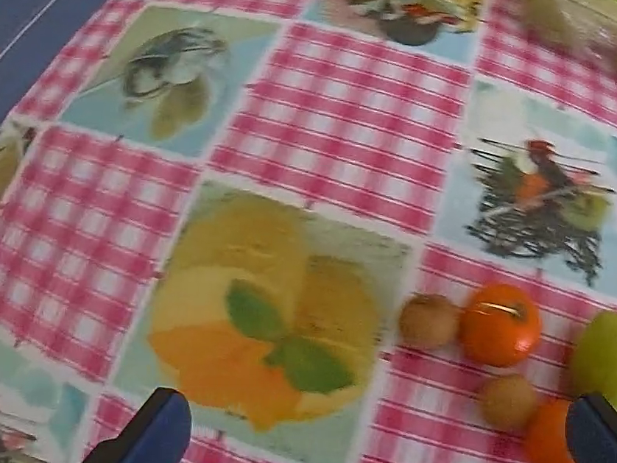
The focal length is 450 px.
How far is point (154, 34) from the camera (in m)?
0.259
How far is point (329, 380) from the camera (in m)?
0.195
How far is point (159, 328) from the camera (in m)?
0.194
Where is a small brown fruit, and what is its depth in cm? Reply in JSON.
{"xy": [430, 317], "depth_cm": 18.8}
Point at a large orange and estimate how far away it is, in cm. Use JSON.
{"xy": [499, 330], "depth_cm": 18.2}
